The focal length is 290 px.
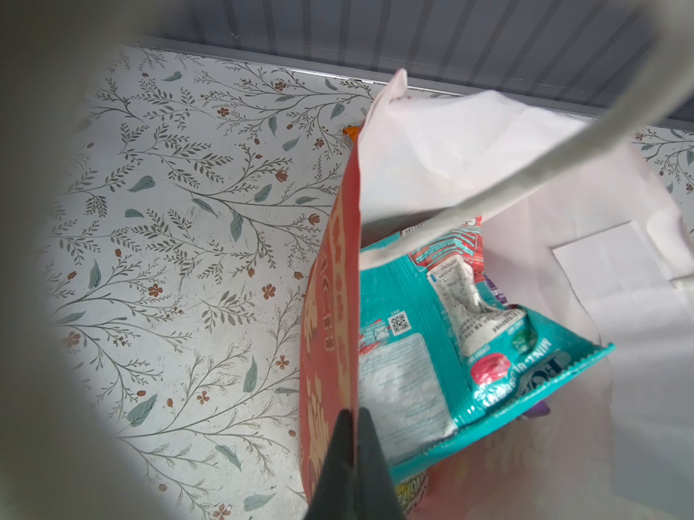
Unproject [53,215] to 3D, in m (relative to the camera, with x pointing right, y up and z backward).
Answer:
(-0.350, 0.050, -0.355)

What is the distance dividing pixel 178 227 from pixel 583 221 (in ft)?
1.308

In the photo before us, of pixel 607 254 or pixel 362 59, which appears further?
pixel 362 59

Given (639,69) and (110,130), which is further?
(639,69)

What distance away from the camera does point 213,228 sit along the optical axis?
0.369m

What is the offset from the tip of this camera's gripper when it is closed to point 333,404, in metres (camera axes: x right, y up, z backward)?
(-0.006, 0.004, -0.006)

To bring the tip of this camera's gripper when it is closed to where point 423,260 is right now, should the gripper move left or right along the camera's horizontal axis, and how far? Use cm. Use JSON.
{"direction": "right", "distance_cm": 4.0}

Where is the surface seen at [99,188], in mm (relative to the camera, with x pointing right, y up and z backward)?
(-308, 84, -370)

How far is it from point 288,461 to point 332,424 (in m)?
0.253

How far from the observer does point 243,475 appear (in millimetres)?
298

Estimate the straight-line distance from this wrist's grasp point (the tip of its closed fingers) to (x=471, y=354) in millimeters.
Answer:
69

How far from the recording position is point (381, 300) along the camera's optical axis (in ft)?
0.504

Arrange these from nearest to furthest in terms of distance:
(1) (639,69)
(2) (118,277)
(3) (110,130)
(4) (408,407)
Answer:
(4) (408,407) → (2) (118,277) → (3) (110,130) → (1) (639,69)

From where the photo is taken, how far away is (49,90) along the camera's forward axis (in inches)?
16.03

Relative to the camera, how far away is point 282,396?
1.057 feet

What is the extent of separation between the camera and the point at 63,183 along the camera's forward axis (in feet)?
1.205

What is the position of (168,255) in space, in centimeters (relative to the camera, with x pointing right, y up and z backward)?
(-21.3, 0.5, -35.4)

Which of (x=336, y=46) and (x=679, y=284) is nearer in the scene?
(x=679, y=284)

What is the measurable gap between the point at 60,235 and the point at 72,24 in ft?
1.016

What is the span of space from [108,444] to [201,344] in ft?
0.387

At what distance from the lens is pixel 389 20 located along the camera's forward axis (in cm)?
42.3

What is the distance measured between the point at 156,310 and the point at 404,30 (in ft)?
1.615

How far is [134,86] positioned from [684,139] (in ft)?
2.934

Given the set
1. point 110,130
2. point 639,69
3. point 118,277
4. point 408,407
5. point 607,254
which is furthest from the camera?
point 639,69

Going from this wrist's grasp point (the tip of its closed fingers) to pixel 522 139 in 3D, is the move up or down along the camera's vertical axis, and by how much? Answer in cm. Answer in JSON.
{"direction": "up", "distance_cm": 10.1}

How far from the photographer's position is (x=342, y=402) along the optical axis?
9.1cm

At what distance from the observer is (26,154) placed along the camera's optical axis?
1.231 ft
